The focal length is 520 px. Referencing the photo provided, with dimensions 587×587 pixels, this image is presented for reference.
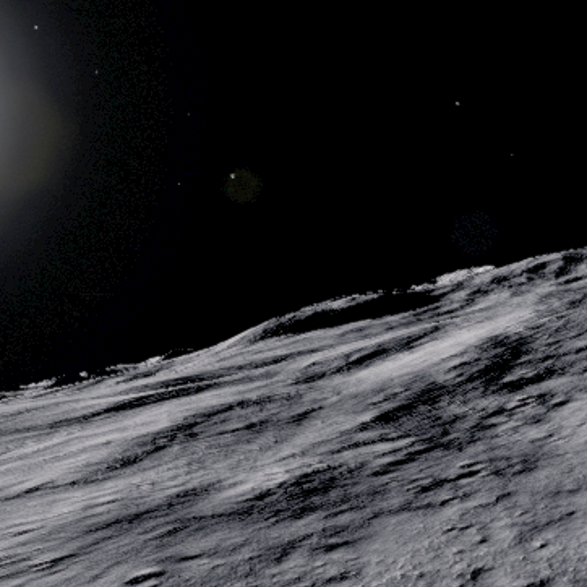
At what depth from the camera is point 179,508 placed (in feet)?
55.4

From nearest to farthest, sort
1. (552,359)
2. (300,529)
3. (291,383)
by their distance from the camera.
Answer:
(300,529)
(552,359)
(291,383)

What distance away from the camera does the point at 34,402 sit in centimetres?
8438

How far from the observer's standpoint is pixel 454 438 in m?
18.9

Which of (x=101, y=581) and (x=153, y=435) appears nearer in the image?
(x=101, y=581)

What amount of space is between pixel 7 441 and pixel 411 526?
40.1m

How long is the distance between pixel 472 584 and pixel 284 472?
10127 millimetres

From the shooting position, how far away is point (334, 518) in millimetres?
13513

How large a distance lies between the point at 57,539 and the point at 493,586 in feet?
39.8

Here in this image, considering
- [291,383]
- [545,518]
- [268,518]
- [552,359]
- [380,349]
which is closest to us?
[545,518]

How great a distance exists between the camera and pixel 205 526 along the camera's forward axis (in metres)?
14.8

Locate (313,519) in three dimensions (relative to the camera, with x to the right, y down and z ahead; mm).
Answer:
(606, 5342, 13688)

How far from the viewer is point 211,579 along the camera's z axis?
1144 centimetres

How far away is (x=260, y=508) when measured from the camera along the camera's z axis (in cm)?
1538

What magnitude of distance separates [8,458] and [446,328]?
123 ft

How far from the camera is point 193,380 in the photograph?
278ft

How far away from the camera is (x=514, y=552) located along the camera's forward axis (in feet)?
32.5

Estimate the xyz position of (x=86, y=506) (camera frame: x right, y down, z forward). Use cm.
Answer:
(-660, 676, 1920)

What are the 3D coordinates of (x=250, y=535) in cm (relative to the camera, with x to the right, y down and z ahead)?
(-88, 552, 1343)

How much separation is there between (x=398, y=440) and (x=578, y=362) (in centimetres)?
1119

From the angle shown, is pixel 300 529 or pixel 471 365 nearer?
pixel 300 529

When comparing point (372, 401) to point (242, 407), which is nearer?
point (372, 401)

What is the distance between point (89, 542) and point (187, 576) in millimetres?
4818
